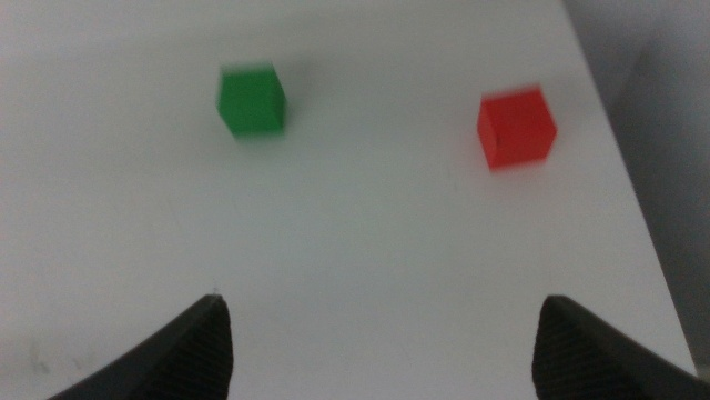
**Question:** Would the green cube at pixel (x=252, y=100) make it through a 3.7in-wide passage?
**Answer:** Yes.

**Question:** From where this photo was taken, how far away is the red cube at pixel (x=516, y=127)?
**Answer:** The red cube at pixel (x=516, y=127) lies at roughly 16.9in from the camera.

